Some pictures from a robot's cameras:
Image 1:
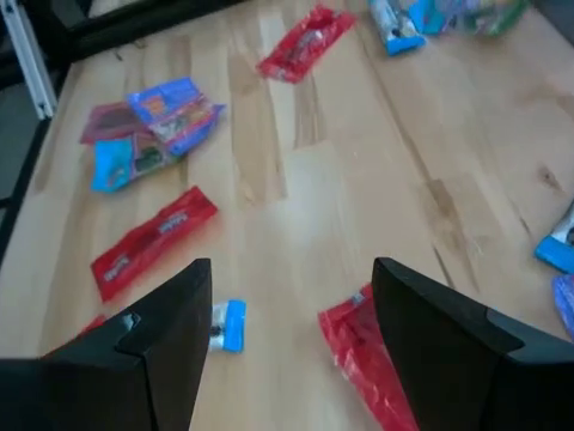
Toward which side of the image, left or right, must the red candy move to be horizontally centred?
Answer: right
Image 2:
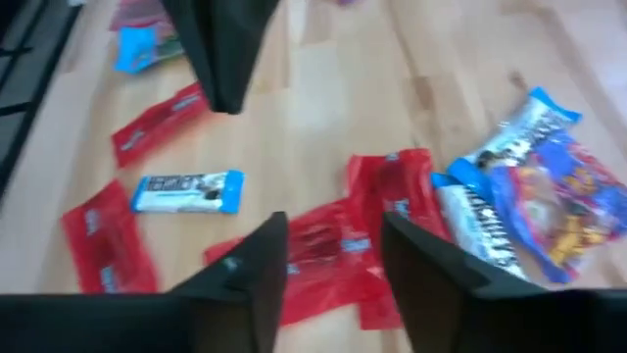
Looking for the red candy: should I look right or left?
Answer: left
